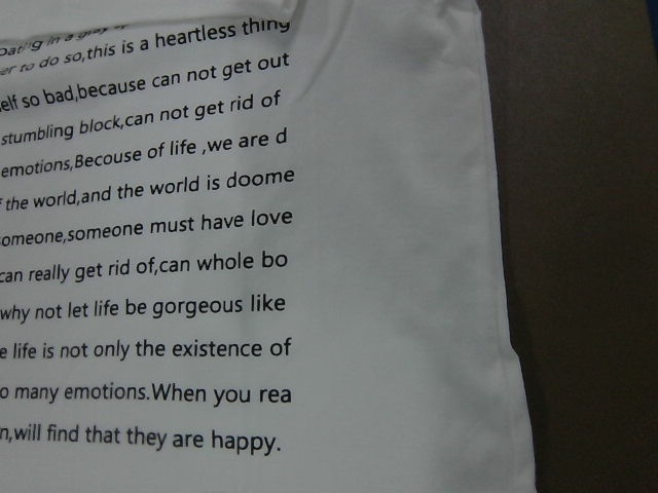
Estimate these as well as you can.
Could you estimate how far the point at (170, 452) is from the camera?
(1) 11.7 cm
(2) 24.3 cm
(2)
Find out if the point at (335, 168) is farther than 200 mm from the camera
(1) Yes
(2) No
(1)
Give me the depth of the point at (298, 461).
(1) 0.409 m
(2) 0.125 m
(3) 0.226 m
(3)
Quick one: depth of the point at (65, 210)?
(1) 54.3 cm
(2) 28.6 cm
(2)
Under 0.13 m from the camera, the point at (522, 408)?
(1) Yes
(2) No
(2)
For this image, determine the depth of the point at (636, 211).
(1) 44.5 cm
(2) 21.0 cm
(2)
